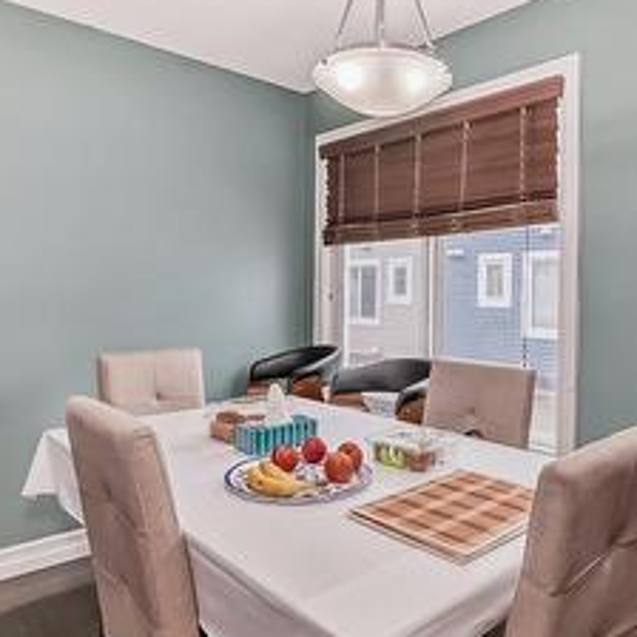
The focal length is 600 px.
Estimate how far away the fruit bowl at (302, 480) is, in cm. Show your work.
Opposite edges: (224, 477), (369, 485)
Actual size: about 35.9 cm
Size in the image = sqrt((369 - 224)^2 + (485 - 477)^2) = 145 px
Distance from the camera = focal length * actual size / size in the image = 600 * 35.9 / 145 = 148.6 cm
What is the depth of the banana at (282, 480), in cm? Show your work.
Opposite edges: (246, 469), (304, 494)
Actual size: about 15.4 cm
Size in the image = sqrt((304 - 246)^2 + (494 - 469)^2) = 63 px
Distance from the camera = focal length * actual size / size in the image = 600 * 15.4 / 63 = 146.7 cm
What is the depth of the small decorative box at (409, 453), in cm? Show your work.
Opposite edges: (370, 450), (449, 450)
Actual size: about 22.2 cm
Size in the image = 449 - 370 = 79 px
Distance from the camera = focal length * actual size / size in the image = 600 * 22.2 / 79 = 168.6 cm
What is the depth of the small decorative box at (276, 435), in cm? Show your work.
Opposite edges: (233, 441), (318, 430)
Actual size: about 26.0 cm
Size in the image = sqrt((318 - 233)^2 + (441 - 430)^2) = 86 px
Distance from the camera = focal length * actual size / size in the image = 600 * 26.0 / 86 = 181.4 cm
